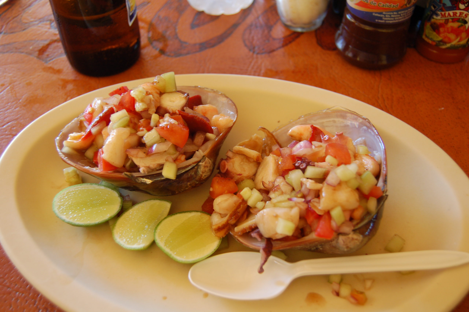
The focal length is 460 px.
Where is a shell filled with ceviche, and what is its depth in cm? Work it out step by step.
Location: (303, 185)
Opposite edges: (205, 210), (385, 161)
Size in the image = √((385 - 205)² + (210 - 161)²) = 187 px
Real size ≈ 10.2 cm
Depth = focal length · real size / size in the image = 460 · 10.2 / 187 = 25.1 cm
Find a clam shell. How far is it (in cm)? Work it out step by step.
Location: (155, 178)
Opposite edges: (68, 163), (235, 120)
Size in the image = √((235 - 68)² + (163 - 120)²) = 172 px
Real size ≈ 10.3 cm
Depth = focal length · real size / size in the image = 460 · 10.3 / 172 = 27.5 cm
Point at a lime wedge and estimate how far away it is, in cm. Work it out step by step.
Location: (86, 204)
Opposite edges: (52, 206), (121, 202)
Size in the image = √((121 - 52)² + (206 - 202)²) = 69 px
Real size ≈ 4.1 cm
Depth = focal length · real size / size in the image = 460 · 4.1 / 69 = 27.3 cm
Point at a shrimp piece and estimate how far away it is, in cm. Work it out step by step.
Location: (272, 219)
Opposite edges: (257, 227), (299, 211)
Size in the image = √((299 - 257)² + (227 - 211)²) = 45 px
Real size ≈ 2.3 cm
Depth = focal length · real size / size in the image = 460 · 2.3 / 45 = 23.5 cm
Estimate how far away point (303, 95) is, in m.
0.317
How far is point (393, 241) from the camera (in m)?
0.253
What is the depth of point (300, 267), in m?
0.237
